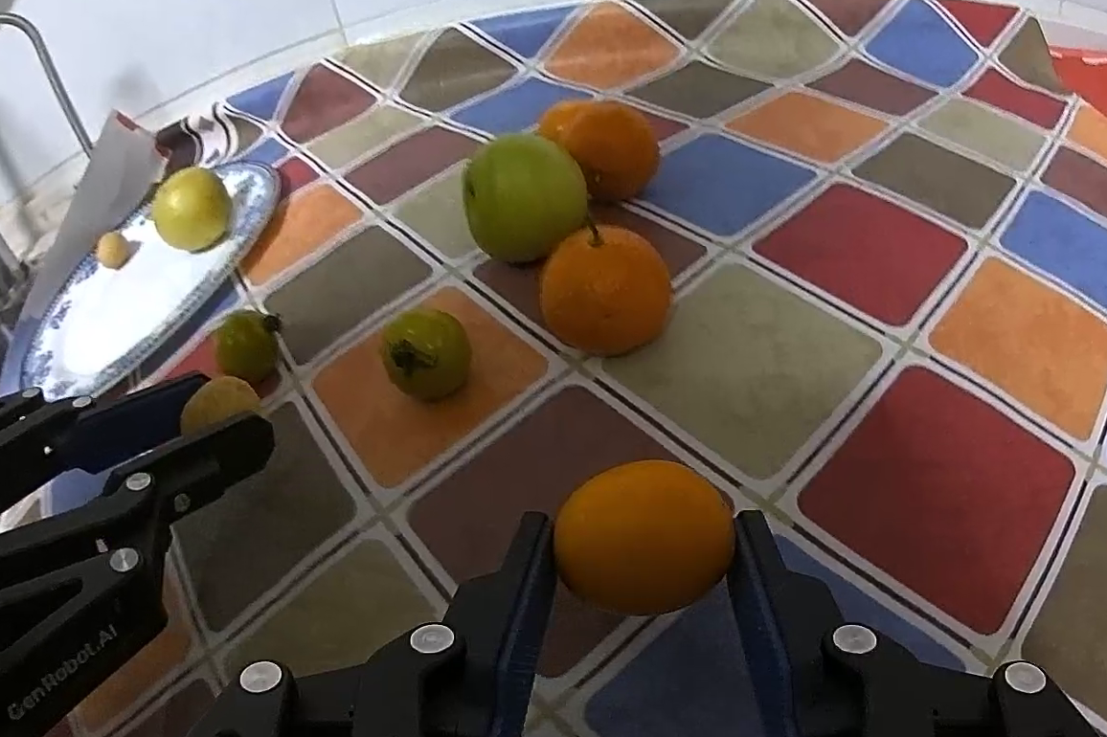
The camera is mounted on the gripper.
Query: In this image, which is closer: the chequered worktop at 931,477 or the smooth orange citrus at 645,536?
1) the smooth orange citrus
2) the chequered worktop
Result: 1)
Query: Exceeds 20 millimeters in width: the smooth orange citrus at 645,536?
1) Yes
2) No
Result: 1)
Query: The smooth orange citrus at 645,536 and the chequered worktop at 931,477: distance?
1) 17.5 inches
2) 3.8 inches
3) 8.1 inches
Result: 2)
